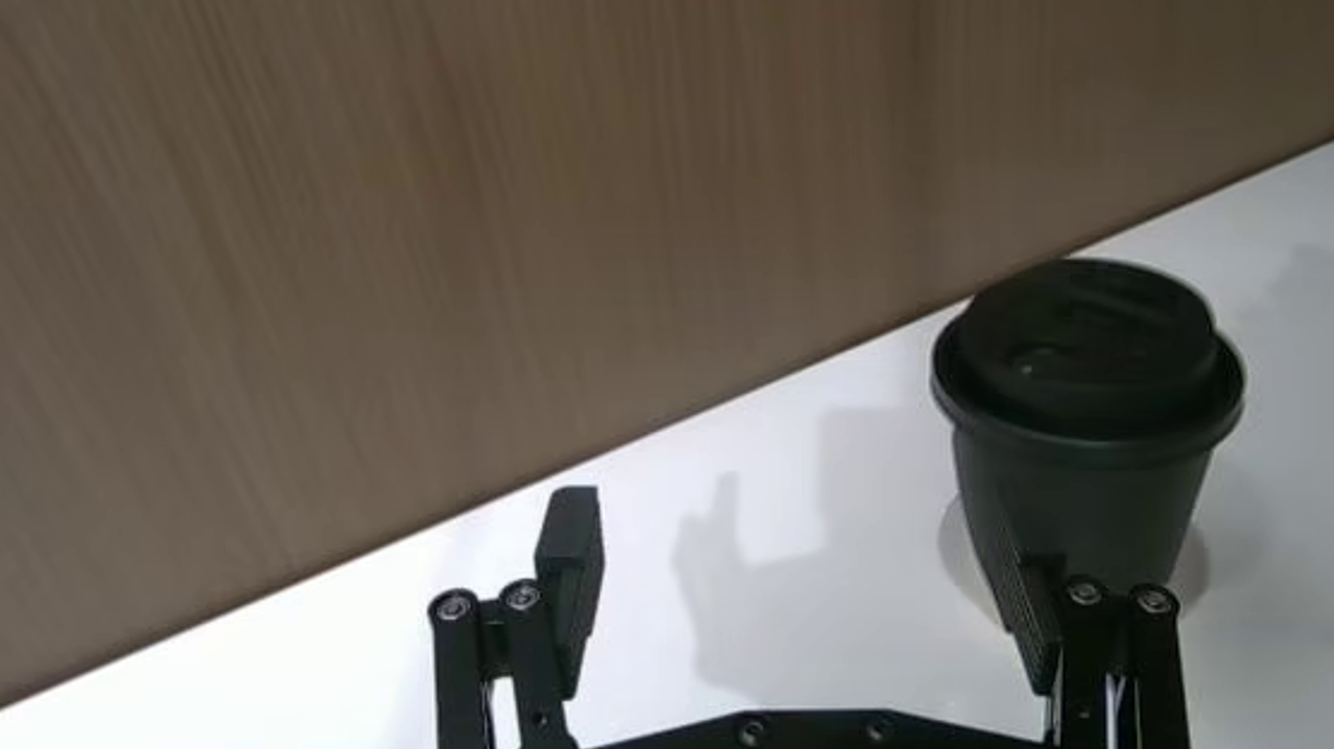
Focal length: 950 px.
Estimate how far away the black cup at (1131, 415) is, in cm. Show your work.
Real span ≈ 8.3 cm
Edge pixels: (956, 460), (1245, 387)
Apparent span = √((1245 - 956)² + (460 - 387)²) = 298 px
Distance = focal length × real span / apparent span = 950 × 8.3 / 298 = 26.5 cm
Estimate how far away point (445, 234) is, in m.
0.349
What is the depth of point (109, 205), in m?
0.291
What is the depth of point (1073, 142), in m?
0.503
